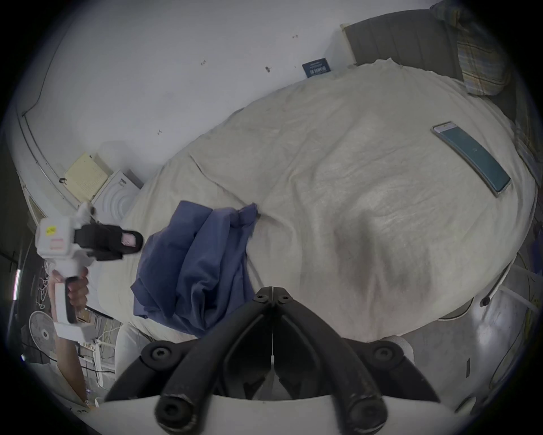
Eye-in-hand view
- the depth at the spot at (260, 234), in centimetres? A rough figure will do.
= 20
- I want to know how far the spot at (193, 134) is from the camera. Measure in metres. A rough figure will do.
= 1.08
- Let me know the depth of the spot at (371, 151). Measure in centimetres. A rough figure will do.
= 19
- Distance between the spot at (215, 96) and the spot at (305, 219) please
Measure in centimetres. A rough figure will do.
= 118
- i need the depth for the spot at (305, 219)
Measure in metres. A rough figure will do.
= 0.18
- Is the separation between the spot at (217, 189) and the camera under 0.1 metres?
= No
